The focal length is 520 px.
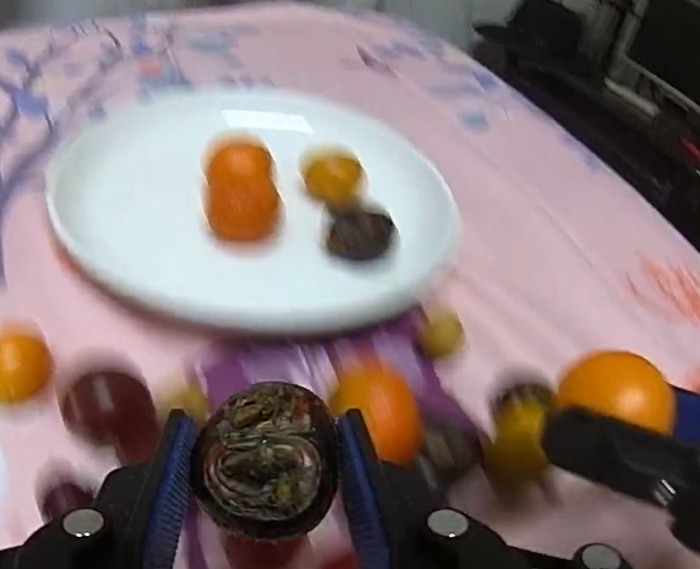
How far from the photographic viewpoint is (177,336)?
24.7cm

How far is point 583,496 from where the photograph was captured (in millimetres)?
230

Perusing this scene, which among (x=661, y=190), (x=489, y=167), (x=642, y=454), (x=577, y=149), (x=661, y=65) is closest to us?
(x=642, y=454)

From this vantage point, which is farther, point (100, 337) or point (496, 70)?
point (496, 70)

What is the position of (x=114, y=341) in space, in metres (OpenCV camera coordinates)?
(-0.115, 0.028, 0.236)

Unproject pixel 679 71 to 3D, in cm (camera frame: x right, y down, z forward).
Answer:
(95.4, -58.8, 116.0)

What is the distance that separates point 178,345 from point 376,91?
385mm

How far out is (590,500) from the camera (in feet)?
0.75

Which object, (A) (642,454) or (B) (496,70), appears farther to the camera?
(B) (496,70)

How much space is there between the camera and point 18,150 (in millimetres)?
340

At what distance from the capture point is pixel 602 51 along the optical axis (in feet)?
4.49

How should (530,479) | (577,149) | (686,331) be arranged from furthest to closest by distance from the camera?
(577,149) → (686,331) → (530,479)

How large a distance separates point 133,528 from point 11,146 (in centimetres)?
38.9

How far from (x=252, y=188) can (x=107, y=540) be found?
238mm

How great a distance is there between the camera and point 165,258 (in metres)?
0.28

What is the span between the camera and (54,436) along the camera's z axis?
0.634ft

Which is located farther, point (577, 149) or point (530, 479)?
point (577, 149)

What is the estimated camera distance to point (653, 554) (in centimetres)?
20.8

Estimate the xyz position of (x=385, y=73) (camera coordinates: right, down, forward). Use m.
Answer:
(0.047, -0.244, 0.570)

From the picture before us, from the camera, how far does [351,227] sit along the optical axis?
0.30 m

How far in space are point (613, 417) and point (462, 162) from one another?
350 millimetres

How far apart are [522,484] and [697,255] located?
333mm

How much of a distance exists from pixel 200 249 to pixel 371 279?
0.10 m
